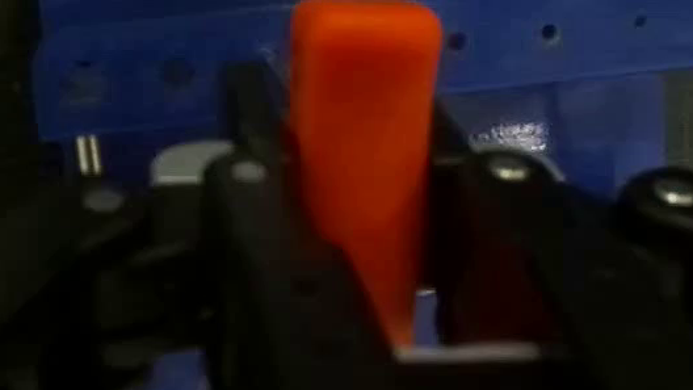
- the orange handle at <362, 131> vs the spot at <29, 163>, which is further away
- The spot at <29, 163>.
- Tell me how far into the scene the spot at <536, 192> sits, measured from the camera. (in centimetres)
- 13.0 cm.
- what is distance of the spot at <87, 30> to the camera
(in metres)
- 0.210 m.
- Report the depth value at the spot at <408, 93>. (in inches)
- 5.4 in.
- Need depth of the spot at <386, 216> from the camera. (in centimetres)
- 14.3 cm.
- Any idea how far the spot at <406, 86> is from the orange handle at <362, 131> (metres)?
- 0.009 m.
